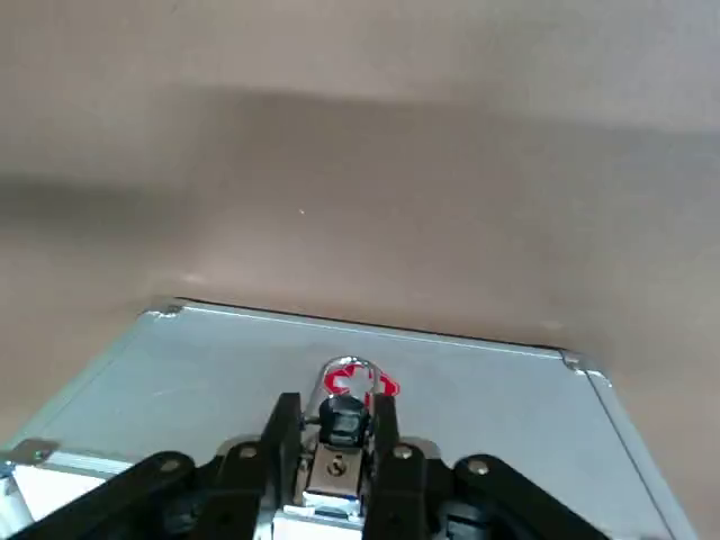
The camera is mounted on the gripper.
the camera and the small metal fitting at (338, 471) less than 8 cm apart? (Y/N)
N
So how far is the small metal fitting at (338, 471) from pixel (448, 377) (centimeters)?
Straight line: 8.8 cm.
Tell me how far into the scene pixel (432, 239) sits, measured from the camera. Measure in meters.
That's 0.220 m.
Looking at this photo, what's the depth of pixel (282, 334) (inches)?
The depth is 8.9 in.
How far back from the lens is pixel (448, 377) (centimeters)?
It's 20.7 cm away.
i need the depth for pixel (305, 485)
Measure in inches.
Approximately 5.2 in.
